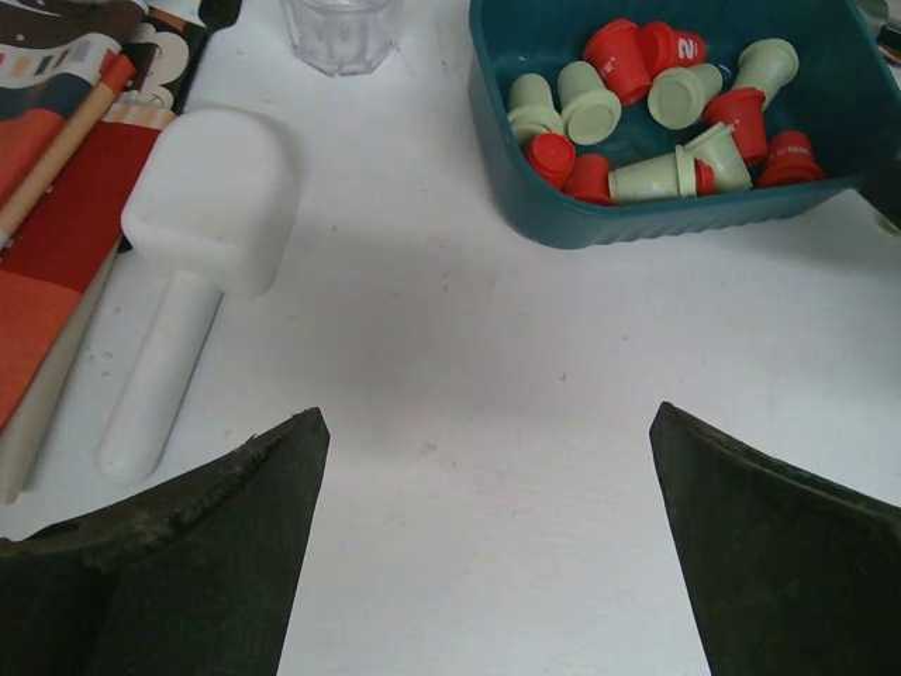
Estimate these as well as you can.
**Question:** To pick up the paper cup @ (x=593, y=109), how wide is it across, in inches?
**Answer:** 1.2

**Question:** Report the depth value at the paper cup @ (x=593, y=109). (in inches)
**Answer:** 12.6

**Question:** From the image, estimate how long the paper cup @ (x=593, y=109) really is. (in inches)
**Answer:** 1.9

